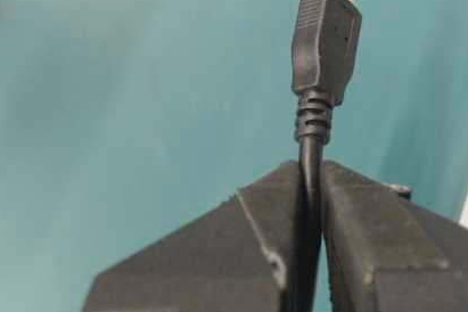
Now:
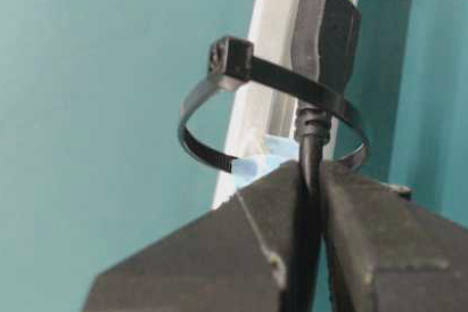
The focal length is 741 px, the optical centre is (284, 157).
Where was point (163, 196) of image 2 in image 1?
[436, 113]
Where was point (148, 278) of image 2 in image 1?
on the gripper
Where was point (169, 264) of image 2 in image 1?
on the gripper
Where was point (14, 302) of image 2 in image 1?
hidden
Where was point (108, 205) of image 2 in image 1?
[384, 113]
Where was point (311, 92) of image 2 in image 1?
moved
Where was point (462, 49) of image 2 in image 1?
out of view
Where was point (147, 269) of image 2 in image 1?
on the gripper
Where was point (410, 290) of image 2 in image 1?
on the gripper
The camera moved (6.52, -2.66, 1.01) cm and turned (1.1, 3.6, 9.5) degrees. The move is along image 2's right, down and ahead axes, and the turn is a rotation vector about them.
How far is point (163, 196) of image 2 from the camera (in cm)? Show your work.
Match in image 1: (436, 113)
Lens distortion: small
Without the rotation = (436, 113) rotated by (-1.1, -3.6, -9.5) degrees = (380, 107)
Shift in x = 380 - 163 = 217 px
Pixels from centre = 380 - 284 = 96 px
Depth = (focal length * move right - pixels from centre * move ahead) / shift = (741 * 6.52 - 96 * 1.01) / 217 = (4831.32 - 96.96) / 217 = 4734.36 / 217 = 21.8 cm
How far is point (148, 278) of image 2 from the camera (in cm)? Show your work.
Match in image 1: it moves with the camera, so can't triangulate
Estimated depth: about 7.8 cm
